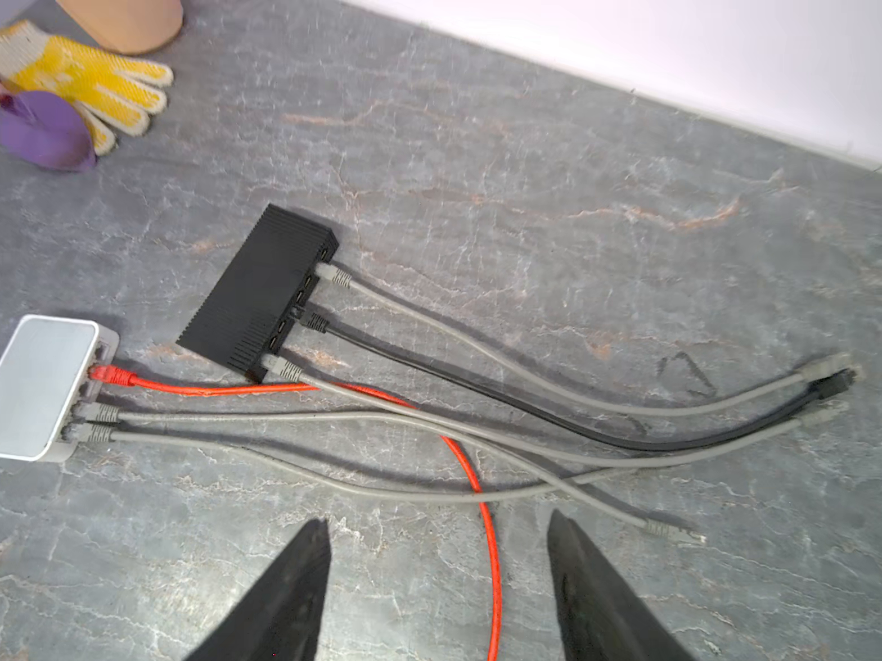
### how far do I still have to push forward to be even with the loose grey plug near (659,529)
Use millimeters.
Roughly 118 mm.

### Should the TCP slide left or right to align with the loose grey plug near (659,529)?
Right.

